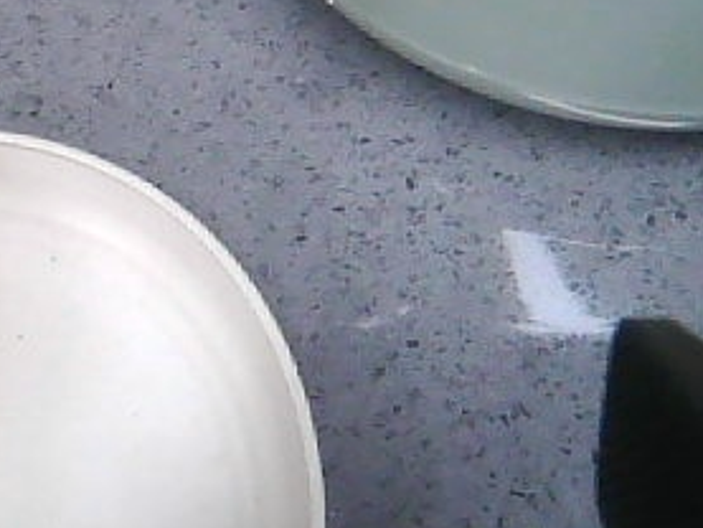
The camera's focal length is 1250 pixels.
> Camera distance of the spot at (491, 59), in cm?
30.1cm
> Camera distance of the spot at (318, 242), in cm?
32.0cm
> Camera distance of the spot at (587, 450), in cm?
29.8cm
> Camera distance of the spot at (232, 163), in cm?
33.1cm
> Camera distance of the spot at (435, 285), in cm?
31.4cm
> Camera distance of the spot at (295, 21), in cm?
34.8cm
